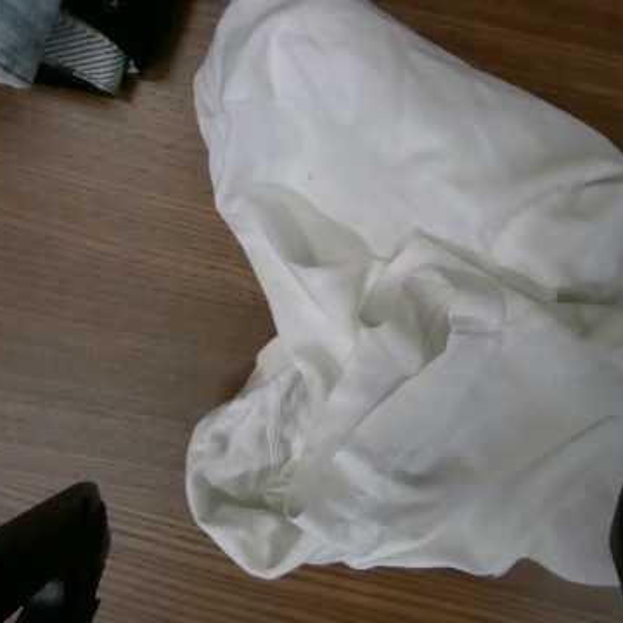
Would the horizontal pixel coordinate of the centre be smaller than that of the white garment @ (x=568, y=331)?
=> yes
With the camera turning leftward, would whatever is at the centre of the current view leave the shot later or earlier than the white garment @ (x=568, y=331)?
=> later
